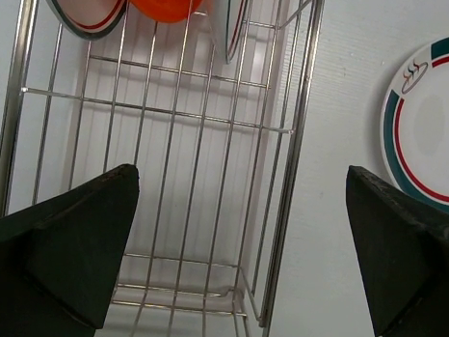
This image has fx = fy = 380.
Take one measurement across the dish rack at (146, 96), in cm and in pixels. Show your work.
Real size ~ 18.0 cm
Edge pixels: (6, 94), (302, 140)
Size in pixels = sqrt((302 - 6)**2 + (140 - 94)**2) = 300 px
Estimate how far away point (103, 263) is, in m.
0.12
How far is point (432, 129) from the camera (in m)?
0.40
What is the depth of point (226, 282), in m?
0.38
